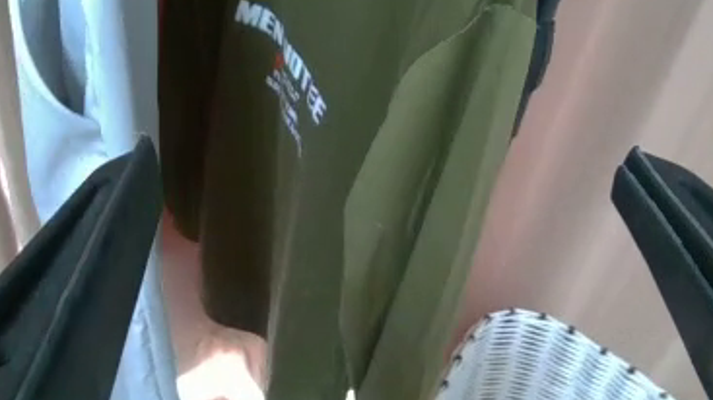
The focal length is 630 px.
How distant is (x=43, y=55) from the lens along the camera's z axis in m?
0.30

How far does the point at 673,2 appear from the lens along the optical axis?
2.400ft

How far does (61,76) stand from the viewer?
0.31m

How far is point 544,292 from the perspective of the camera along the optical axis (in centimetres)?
84.8

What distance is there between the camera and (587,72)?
79.5 centimetres

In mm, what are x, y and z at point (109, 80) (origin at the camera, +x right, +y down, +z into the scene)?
(-124, -60, 314)

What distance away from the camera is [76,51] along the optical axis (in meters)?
0.31

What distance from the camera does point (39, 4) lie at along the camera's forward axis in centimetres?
29.1

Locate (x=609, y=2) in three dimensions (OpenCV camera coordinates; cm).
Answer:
(29.0, -22.7, 72.8)

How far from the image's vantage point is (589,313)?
2.790ft

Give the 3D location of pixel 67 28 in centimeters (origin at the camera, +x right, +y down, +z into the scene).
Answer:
(-14.0, -8.3, 30.2)

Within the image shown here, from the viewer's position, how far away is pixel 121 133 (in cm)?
33.0
